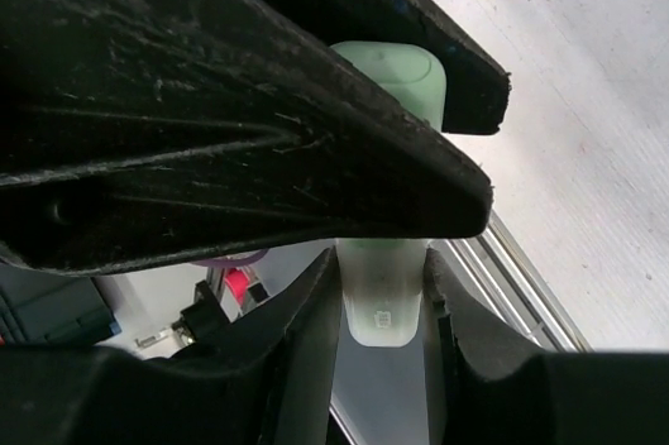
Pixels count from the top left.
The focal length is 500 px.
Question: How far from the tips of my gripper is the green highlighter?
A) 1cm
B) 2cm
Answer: B

